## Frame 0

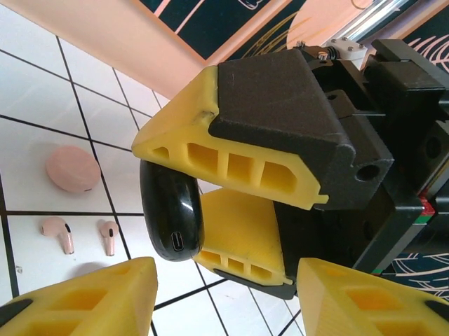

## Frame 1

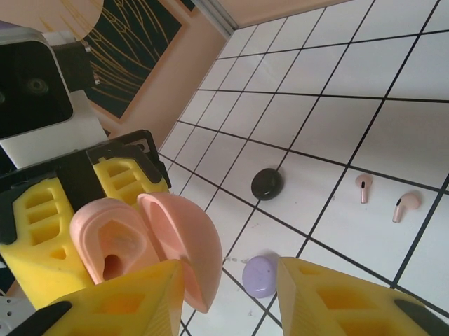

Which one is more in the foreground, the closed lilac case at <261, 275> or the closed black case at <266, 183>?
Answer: the closed lilac case
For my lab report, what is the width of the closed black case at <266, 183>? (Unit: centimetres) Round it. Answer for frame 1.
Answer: 5 centimeters
